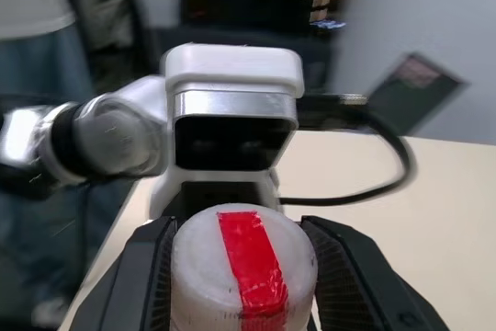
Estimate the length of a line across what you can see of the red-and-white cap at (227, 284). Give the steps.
True span ≈ 3.3 cm
Endpoints: (172, 284), (314, 284)
Span in the image = 314 − 172 = 142 px
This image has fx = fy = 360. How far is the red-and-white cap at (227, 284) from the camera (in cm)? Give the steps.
Depth = focal length × true span / span in the image = 360 × 3.3 / 142 = 8.4 cm
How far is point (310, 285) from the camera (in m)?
0.082
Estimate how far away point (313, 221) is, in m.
0.095
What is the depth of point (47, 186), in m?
0.323
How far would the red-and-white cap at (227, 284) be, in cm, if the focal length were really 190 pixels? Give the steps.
Depth = focal length × true span / span in the image = 190 × 3.3 / 142 = 4.4 cm
